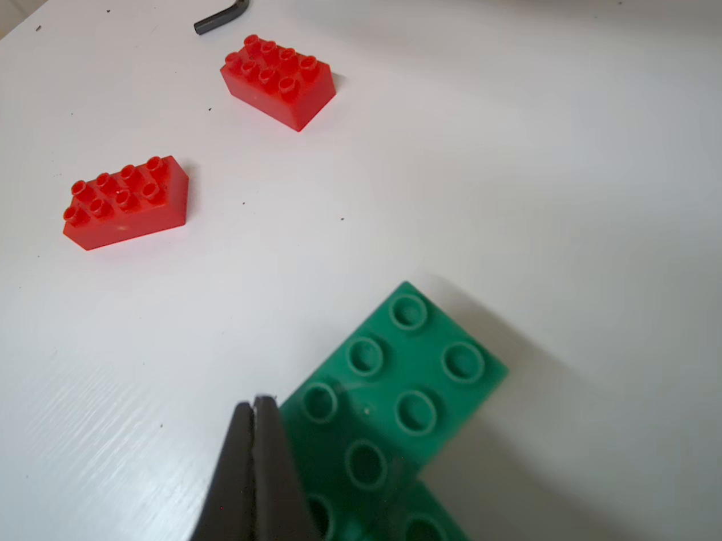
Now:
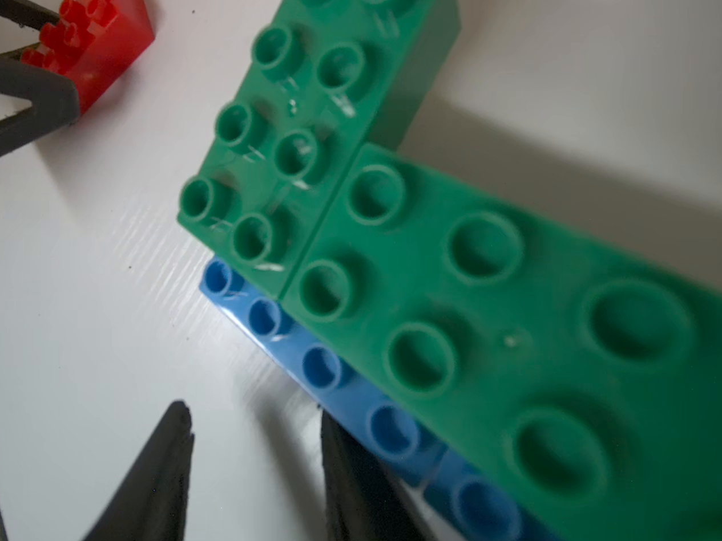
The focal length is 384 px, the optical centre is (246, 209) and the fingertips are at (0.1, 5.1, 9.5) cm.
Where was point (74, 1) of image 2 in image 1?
[135, 170]
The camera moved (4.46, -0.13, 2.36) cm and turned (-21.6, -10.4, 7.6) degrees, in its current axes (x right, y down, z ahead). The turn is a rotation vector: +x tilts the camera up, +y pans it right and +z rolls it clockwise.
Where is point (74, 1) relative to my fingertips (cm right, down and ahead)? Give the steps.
Same point in image 1: (135, 170)
Lens distortion: small
Without the rotation = (135, 170) rotated by (21.6, 10.4, -7.6) degrees = (186, 27)
Disparity in x = 186 - 74 = 112 px
Pixels from centre = 186 - 246 = -60 px
Depth = (focal length * move right - pixels from centre * move ahead) / disparity = (384 * 4.46 - (-60) * 2.36) / 112 = (1712.64 - (-141.6)) / 112 = 1854.24 / 112 = 16.6 cm
Right of the camera ≈ -7.4 cm
Down from the camera ≈ -8.4 cm
Offset = (right, down, depth) - fingertips = (-7.4, -8.4, 16.6) - (0.1, 5.1, 9.5) = (-7.5, -13.5, 7.1) cm
Between the fingers? no
